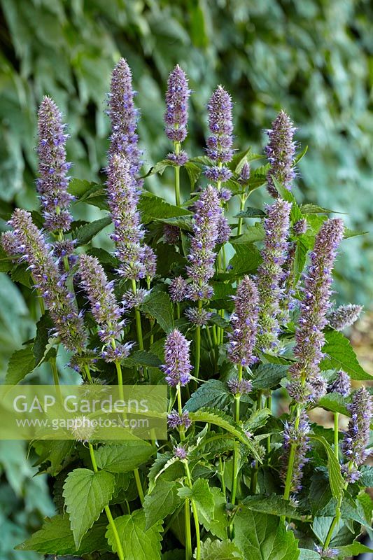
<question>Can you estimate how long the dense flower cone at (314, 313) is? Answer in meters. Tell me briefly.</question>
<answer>Probably 0.119 metres.</answer>
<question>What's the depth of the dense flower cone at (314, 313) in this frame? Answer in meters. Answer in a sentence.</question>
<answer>It's 0.650 metres away.</answer>
